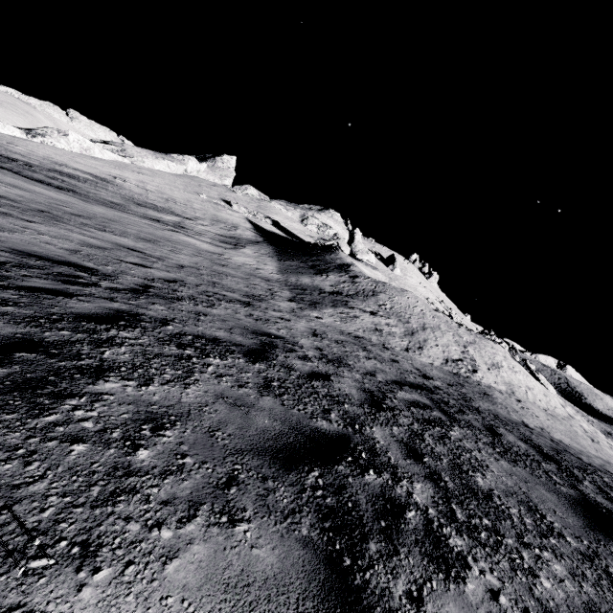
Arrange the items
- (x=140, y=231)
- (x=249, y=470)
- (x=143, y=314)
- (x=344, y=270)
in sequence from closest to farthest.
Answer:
(x=249, y=470)
(x=143, y=314)
(x=140, y=231)
(x=344, y=270)

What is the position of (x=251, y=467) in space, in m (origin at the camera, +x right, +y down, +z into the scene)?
(-0.40, 1.18, 2.23)

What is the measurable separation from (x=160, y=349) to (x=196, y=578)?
2713 mm

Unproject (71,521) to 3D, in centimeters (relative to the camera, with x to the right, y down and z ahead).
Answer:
(-106, 97, 138)

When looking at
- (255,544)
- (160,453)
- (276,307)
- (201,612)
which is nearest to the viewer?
(201,612)

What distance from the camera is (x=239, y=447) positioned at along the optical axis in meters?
2.41

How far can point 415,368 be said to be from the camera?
1067cm

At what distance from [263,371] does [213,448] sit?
2.14 meters

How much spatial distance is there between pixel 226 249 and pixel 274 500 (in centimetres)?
1824

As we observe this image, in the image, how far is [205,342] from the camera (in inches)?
180

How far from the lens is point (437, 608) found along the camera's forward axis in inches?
66.8

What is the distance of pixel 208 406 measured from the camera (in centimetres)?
284

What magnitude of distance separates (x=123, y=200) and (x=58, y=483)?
22600 millimetres

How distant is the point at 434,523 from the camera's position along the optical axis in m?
2.46

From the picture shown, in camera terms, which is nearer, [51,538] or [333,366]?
[51,538]

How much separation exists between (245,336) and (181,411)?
3313mm

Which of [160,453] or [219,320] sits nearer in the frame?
[160,453]

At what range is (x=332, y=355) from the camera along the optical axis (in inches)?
299

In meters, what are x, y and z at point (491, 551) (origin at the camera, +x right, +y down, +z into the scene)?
(1.45, 1.92, 2.40)

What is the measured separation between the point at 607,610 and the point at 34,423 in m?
4.16

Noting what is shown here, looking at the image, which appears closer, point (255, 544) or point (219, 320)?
point (255, 544)

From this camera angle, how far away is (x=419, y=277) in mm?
68062

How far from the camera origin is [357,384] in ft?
19.0
